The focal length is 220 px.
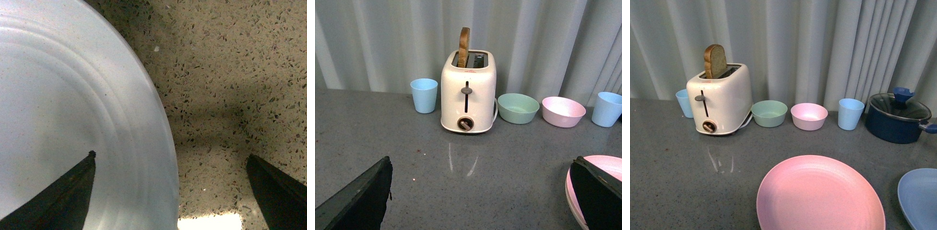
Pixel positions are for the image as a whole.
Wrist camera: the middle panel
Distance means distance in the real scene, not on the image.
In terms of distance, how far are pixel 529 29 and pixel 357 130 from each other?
551mm

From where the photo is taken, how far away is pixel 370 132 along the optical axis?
0.558 metres

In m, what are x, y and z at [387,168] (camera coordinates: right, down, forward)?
(-0.035, 0.023, 0.092)

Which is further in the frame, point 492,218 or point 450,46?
point 450,46

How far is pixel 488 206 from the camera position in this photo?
38.2 cm

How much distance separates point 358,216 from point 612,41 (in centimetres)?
73.8

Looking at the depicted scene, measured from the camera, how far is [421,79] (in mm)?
671

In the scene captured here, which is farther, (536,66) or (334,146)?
(536,66)

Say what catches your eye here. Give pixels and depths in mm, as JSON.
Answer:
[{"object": "pink plate", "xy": [616, 169], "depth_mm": 449}]

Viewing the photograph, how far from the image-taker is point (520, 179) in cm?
44.2

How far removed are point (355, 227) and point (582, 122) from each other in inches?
27.20

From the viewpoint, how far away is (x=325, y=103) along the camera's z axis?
0.686 m

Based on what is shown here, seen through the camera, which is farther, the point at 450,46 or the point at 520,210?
the point at 450,46

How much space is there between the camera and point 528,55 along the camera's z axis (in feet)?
2.242

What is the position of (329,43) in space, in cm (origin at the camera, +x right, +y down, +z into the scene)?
(-43.7, -22.7, 67.1)

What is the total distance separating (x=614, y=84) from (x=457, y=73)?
1.727 ft

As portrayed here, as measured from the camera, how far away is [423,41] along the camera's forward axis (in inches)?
25.68

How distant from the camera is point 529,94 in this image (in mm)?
752
